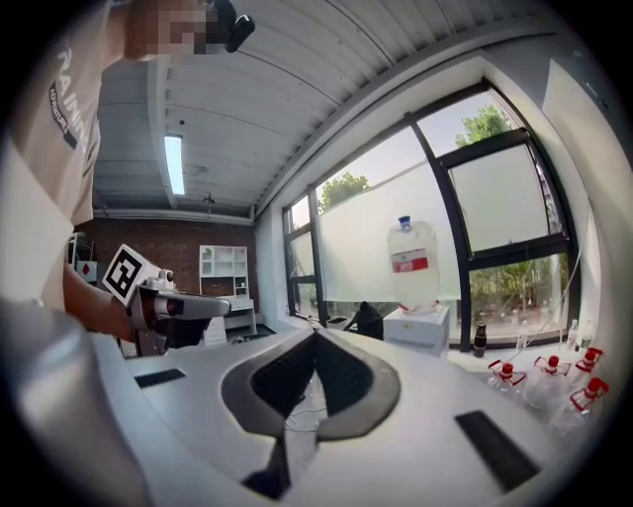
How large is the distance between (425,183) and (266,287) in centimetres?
297.4

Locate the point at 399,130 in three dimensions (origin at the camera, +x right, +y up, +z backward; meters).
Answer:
(0.845, 1.311, -1.196)

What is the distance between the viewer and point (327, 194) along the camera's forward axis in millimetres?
2075

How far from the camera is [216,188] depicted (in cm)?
229.9

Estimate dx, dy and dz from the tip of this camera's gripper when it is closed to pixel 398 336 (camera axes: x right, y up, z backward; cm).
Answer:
(39.8, -35.3, -52.9)

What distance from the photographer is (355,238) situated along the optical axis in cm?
168.9

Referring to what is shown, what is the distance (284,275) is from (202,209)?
2396mm

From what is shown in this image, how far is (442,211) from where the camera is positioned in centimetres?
99.2

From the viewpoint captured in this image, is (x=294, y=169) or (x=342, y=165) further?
(x=294, y=169)

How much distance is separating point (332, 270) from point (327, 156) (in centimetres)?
149.2

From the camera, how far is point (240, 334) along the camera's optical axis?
102.08 inches

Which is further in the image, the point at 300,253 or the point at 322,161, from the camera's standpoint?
the point at 300,253

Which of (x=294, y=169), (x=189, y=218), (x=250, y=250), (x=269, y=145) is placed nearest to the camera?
(x=269, y=145)

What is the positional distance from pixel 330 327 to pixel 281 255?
167.9 cm

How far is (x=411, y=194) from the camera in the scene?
1.189 m

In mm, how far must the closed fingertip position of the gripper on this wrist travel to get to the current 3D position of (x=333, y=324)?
1558

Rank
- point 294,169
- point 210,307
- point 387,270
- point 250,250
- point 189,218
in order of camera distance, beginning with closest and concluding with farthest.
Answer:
point 210,307
point 387,270
point 294,169
point 189,218
point 250,250

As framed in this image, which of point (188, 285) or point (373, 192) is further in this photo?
point (188, 285)

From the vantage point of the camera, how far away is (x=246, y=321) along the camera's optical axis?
2924mm

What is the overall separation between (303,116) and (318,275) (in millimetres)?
2035

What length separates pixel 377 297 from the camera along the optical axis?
145.9cm

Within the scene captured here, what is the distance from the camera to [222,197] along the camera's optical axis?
261.8cm

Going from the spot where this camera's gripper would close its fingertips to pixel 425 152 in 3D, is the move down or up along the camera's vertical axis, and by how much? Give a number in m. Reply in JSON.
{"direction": "up", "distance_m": 0.939}

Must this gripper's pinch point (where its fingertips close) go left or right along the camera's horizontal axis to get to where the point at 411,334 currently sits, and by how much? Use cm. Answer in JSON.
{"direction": "right", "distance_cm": 43.8}

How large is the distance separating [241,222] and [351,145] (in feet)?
8.912

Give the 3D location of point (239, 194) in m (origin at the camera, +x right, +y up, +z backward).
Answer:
(-1.592, 1.199, -2.679)

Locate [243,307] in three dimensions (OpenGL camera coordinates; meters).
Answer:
(-1.420, -1.005, -2.558)
